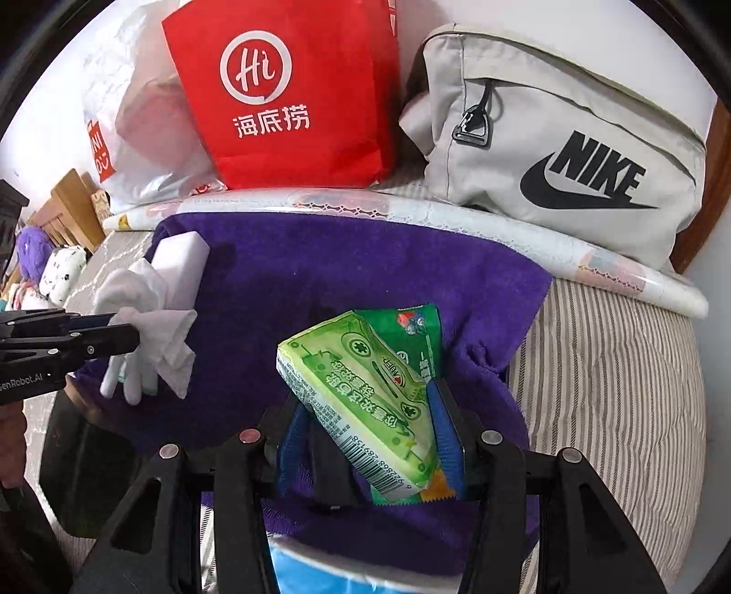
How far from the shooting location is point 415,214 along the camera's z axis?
0.21 meters

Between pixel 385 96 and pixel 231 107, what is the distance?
0.16m

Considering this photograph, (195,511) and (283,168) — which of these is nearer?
(195,511)

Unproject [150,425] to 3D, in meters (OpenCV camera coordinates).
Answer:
(-0.165, 0.085, 0.149)

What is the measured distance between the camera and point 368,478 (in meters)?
0.10

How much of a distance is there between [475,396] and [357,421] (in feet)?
0.25

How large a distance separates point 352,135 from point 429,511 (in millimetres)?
297

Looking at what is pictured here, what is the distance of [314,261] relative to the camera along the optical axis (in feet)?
0.72

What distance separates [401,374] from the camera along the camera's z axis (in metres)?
0.12

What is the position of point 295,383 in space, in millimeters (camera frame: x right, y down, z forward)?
(-28, 27, 100)

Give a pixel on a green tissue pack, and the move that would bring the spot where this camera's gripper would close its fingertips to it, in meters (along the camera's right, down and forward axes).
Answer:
[366, 402], offset (-0.003, -0.004, -0.032)

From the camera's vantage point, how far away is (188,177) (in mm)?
290

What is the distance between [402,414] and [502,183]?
196mm

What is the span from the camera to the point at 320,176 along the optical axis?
0.28 meters

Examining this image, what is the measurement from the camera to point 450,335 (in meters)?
0.17

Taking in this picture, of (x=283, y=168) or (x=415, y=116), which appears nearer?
(x=415, y=116)

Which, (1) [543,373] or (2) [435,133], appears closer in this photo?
(1) [543,373]

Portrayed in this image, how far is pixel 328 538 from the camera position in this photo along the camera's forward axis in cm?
9.5
